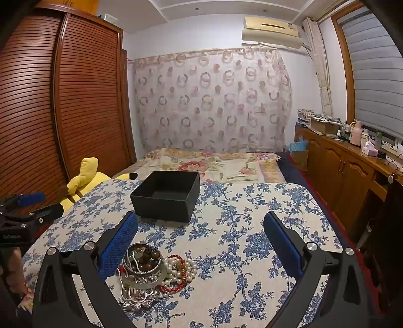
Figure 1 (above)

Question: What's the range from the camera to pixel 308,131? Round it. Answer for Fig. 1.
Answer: Roughly 5 feet from the viewpoint.

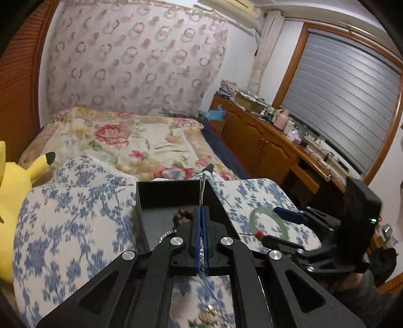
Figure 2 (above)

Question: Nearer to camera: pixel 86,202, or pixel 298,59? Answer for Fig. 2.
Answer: Pixel 86,202 is nearer the lens.

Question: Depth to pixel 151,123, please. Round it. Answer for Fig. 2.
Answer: Maybe 4 feet.

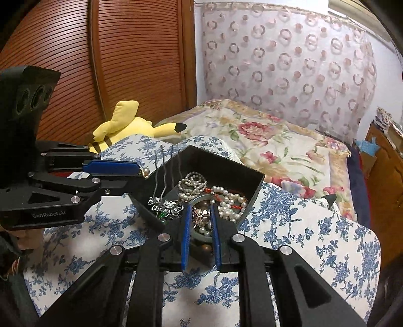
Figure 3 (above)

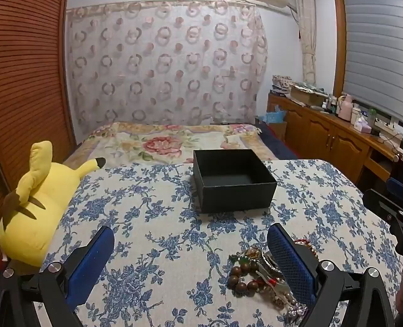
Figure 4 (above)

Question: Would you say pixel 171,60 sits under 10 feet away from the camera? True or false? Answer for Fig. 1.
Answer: true

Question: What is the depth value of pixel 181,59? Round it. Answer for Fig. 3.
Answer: The depth is 3 feet.

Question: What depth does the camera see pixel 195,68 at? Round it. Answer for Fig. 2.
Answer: 6 feet from the camera.

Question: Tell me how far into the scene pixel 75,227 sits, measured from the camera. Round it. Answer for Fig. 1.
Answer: The camera is 1 foot from pixel 75,227.

